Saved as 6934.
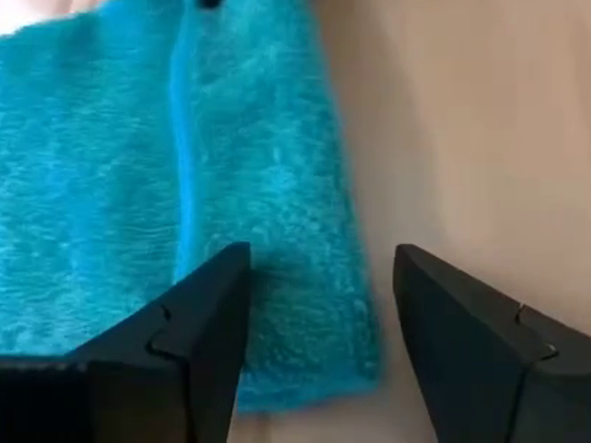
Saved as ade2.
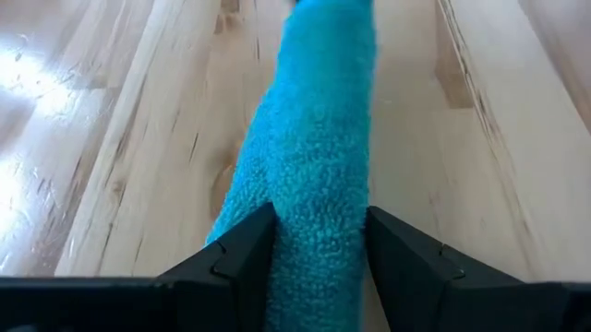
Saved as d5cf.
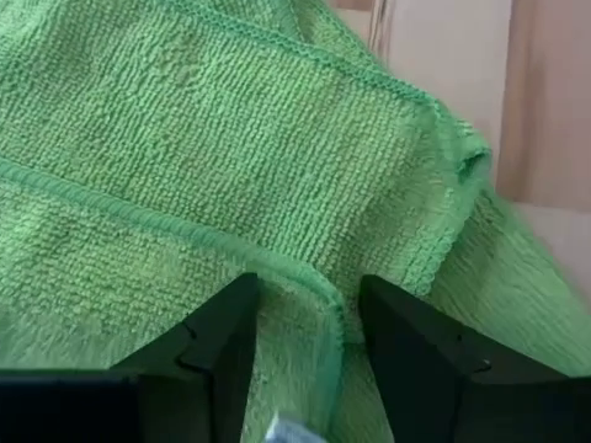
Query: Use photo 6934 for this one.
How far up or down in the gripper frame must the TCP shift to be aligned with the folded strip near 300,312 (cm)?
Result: down: 1.1 centimetres
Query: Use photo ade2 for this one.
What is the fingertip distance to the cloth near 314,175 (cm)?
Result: 1.9 centimetres
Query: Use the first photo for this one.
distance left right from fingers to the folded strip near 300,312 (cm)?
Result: left: 0.7 centimetres
